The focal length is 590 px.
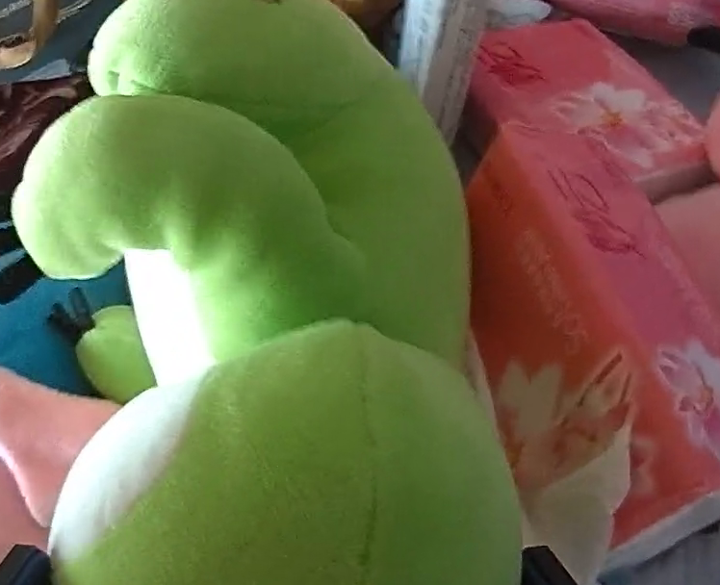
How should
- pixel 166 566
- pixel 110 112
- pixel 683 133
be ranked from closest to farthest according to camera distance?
1. pixel 166 566
2. pixel 110 112
3. pixel 683 133

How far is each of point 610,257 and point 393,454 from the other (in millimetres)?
88

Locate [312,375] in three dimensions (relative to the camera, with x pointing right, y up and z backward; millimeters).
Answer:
(-7, -13, -89)

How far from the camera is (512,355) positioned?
0.151m

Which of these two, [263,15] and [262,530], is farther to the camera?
[263,15]

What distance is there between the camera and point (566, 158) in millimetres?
164

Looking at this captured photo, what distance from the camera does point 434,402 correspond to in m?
0.093

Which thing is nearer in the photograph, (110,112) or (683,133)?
(110,112)

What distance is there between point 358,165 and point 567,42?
0.653 ft

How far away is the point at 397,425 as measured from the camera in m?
0.087

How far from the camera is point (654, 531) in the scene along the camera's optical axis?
11.6cm

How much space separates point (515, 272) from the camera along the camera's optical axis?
0.505ft

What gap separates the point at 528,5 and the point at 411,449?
30.3 cm

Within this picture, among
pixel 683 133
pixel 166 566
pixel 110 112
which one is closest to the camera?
pixel 166 566

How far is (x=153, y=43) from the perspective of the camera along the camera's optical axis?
0.117 metres

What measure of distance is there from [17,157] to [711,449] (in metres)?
0.274

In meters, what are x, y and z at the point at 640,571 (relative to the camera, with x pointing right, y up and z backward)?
(0.101, -0.092, -0.173)

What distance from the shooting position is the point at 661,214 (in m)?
0.202

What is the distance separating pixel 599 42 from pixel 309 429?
0.272 m

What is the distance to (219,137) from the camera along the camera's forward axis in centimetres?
10.9

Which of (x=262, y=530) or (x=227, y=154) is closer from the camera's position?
(x=262, y=530)

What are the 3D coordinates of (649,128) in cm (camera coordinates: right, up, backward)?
(12.3, 7.2, -22.4)

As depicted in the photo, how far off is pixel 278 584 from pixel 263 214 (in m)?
0.067
